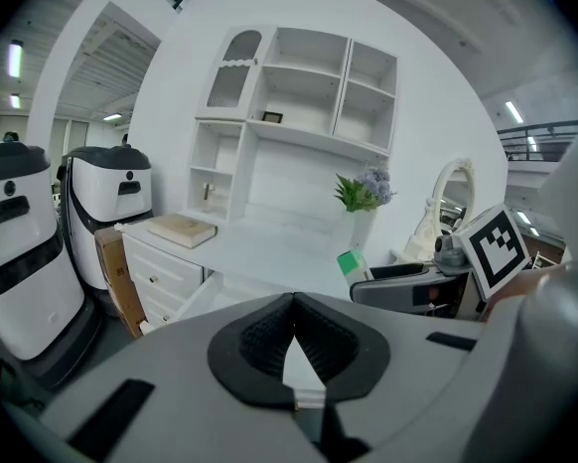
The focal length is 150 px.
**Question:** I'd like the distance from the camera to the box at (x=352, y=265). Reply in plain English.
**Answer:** 156 mm, roughly.

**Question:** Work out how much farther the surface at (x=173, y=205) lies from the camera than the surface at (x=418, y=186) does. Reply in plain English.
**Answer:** It's 165 mm farther away.

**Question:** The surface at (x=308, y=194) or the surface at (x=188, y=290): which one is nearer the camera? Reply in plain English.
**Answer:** The surface at (x=188, y=290) is in front.

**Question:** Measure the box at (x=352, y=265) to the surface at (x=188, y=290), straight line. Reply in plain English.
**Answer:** The distance is about 496 mm.

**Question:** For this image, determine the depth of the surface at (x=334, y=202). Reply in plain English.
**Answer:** Around 912 mm.

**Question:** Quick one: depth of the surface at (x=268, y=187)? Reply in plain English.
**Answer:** Looks like 913 mm.

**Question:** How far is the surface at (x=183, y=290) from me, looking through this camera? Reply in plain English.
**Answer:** It's roughly 420 mm from the lens.

